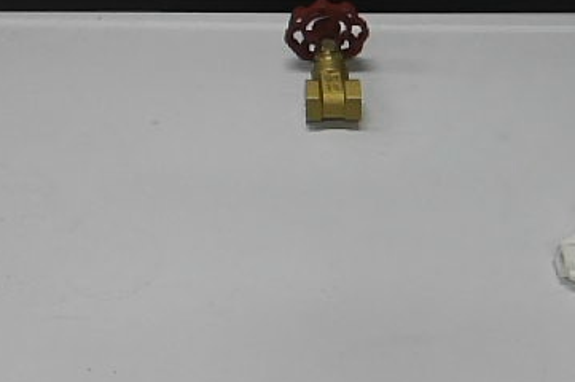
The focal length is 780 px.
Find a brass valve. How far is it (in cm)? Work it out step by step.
Pixel: (328, 32)
Opposite edges: (327, 0), (327, 120)
Size in pixels = 120 - 0 = 120 px
Physical size ≈ 7.3 cm
Distance = focal length * physical size / size in pixels = 780 * 7.3 / 120 = 47.5 cm
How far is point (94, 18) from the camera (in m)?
0.534
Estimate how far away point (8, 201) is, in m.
0.427
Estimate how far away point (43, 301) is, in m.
0.388
